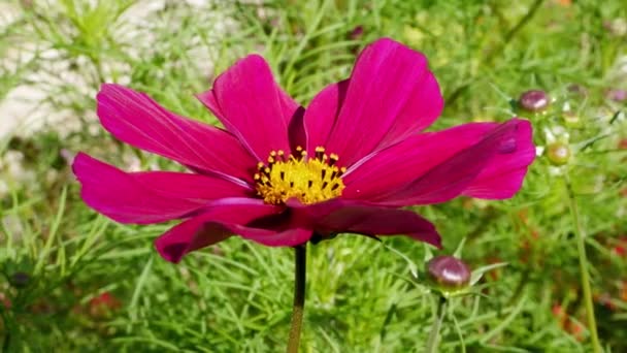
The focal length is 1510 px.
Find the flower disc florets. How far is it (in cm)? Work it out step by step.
Location: (299, 177)
Edge pixels: (255, 180), (345, 170)
Span in the image = √((345 − 255)² + (180 − 170)²) = 91 px
Actual span ≈ 1.6 cm
Distance from the camera = focal length × actual span / span in the image = 1510 × 1.6 / 91 = 26.5 cm
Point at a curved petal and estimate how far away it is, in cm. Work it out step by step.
Location: (437, 164)
Edge pixels: (342, 193), (528, 139)
Span in the image = √((528 − 342)² + (193 − 139)²) = 194 px
Actual span ≈ 3.2 cm
Distance from the camera = focal length × actual span / span in the image = 1510 × 3.2 / 194 = 24.9 cm
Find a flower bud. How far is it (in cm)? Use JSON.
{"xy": [449, 273], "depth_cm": 24.5}
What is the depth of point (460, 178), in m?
0.22
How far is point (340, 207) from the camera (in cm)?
21.5
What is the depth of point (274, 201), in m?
0.26
